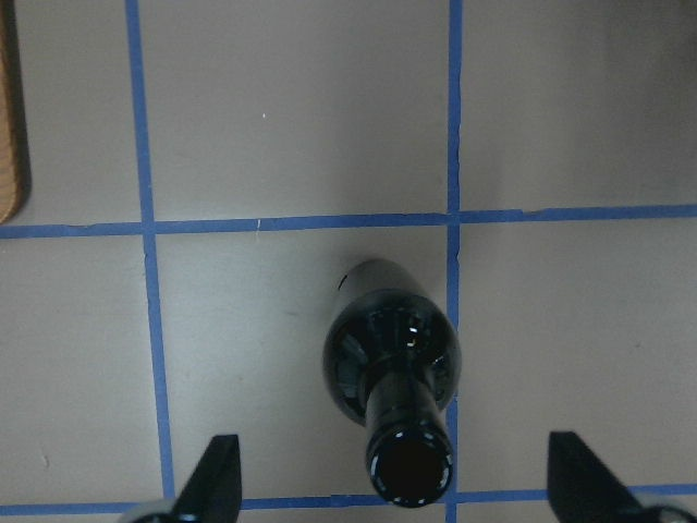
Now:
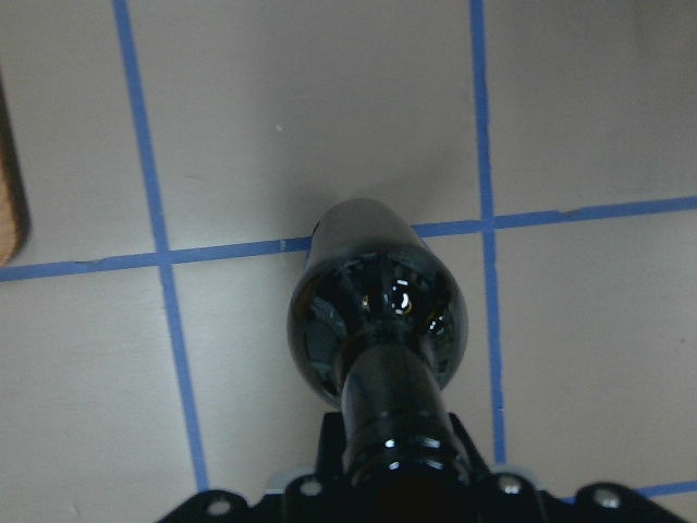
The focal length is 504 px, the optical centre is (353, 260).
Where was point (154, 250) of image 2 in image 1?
[140, 219]
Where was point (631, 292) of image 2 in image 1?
[589, 295]
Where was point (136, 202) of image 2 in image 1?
[128, 174]
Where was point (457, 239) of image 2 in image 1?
[423, 230]
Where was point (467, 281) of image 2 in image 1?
[431, 272]
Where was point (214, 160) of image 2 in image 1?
[201, 140]
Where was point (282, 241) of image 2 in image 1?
[258, 220]
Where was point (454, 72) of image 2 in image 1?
[428, 74]
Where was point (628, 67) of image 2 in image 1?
[594, 79]
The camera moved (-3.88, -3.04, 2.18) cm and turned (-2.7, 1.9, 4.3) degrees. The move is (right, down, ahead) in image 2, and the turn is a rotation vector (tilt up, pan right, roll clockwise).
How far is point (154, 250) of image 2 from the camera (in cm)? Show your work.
Match in image 1: (140, 219)
Lens distortion: small
With the camera's turn undone = (140, 219) rotated by (2.7, -1.9, -4.3) degrees = (116, 211)
Disparity in y = 211 − 250 = -39 px
Pixels from centre = 211 − 260 = -49 px
Depth = (focal length × move down − pixels from centre × move ahead) ÷ disparity = (504 × (-3.04) − (-49) × 2.18) ÷ (-39) = (-1532.16 − (-106.82)) ÷ (-39) = -1425.34 ÷ (-39) = 36.5 cm
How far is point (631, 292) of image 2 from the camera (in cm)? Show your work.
Match in image 1: (589, 295)
Lens distortion: small
With the camera's turn undone = (589, 295) rotated by (2.7, -1.9, -4.3) degrees = (570, 254)
Disparity in x = 570 − 631 = -61 px
Pixels from centre = 570 − 353 = 217 px
Depth = (focal length × move right − pixels from centre × move ahead) ÷ disparity = (504 × (-3.88) − 217 × 2.18) ÷ (-61) = (-1955.52 − 473.06) ÷ (-61) = -2428.58 ÷ (-61) = 39.8 cm
